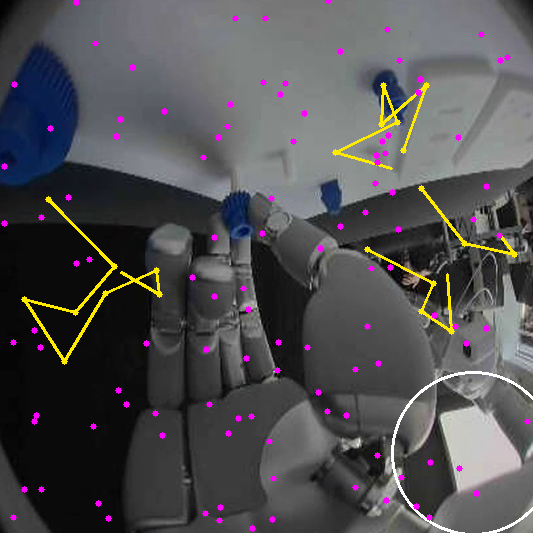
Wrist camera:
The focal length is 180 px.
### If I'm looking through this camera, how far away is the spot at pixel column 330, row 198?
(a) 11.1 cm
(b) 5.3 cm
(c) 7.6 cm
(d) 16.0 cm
d

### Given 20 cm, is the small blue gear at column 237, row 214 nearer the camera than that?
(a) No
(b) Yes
b

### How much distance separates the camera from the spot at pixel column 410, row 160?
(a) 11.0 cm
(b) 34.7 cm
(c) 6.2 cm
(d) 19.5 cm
a

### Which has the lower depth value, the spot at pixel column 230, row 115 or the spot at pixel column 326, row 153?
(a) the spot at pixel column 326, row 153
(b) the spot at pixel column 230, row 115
b

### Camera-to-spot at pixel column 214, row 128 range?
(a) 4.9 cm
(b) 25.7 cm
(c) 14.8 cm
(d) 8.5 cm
d

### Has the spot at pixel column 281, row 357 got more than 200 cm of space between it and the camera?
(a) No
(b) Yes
a

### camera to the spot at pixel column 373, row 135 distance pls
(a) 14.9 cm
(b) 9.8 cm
b

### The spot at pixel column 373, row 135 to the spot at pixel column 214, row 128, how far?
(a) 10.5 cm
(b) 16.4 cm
a

